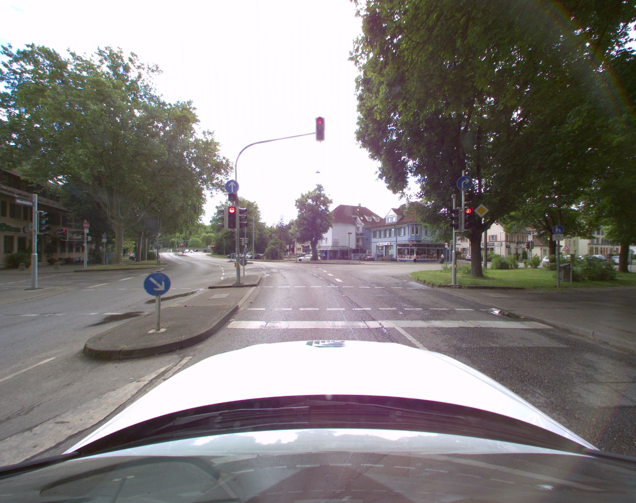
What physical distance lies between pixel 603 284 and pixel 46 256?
154 feet

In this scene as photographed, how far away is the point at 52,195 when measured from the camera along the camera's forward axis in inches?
1116

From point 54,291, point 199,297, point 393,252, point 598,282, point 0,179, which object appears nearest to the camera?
point 199,297

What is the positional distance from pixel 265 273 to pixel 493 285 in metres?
13.5

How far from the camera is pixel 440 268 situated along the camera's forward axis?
23.6 metres

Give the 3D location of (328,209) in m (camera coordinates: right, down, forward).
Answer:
(0.88, -5.91, 34.92)

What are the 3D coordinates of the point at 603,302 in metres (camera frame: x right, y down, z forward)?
(8.90, 1.64, 7.53)

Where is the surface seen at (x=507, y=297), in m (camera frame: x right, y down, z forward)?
(6.35, 1.61, 8.18)

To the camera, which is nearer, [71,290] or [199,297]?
[199,297]

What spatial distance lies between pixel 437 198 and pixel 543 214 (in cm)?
1870

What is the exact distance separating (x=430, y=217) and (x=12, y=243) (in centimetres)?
3594

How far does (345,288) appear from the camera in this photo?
9735 millimetres

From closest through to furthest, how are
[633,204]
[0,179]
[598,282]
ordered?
[598,282] → [633,204] → [0,179]

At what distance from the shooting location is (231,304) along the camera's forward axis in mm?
6215

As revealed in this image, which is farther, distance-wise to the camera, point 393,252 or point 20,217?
point 393,252

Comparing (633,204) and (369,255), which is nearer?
(633,204)

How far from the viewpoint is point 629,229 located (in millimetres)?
16876

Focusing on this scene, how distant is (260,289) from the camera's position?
9.49 m

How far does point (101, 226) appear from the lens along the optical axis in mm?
27631

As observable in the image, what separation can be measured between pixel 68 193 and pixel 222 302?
94.1 feet

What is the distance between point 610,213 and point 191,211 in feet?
135

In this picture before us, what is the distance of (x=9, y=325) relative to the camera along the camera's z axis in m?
5.28

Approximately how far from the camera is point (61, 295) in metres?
9.03
